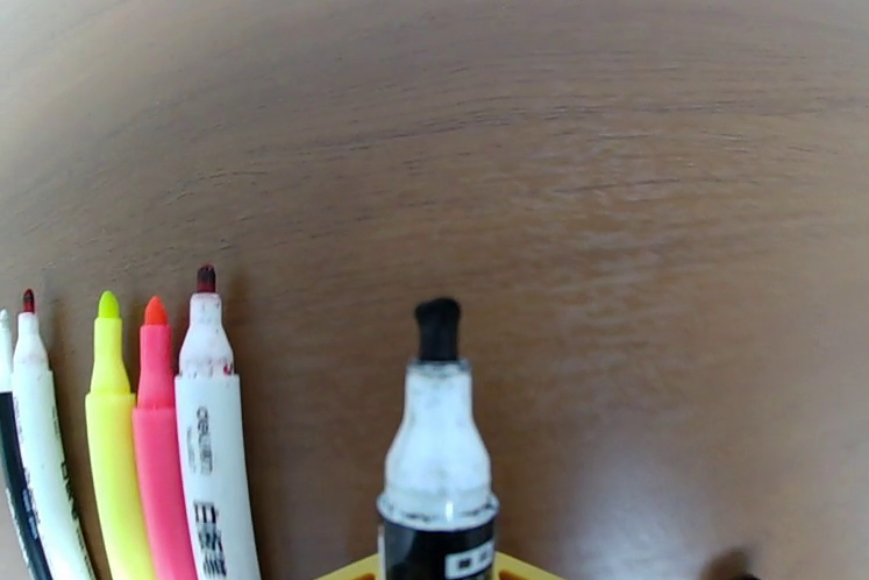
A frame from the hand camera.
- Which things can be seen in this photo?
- Several uncapped markers and highlighters, part of a yellow gripper
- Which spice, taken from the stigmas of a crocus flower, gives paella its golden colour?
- Saffron
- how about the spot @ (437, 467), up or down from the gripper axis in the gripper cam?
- Up
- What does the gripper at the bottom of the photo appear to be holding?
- It appears to be holding an uncapped marker with a black tip and a black and white body.
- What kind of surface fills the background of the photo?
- It is a brown surface with a wood grain pattern.
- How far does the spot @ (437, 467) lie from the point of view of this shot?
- 2.1 inches
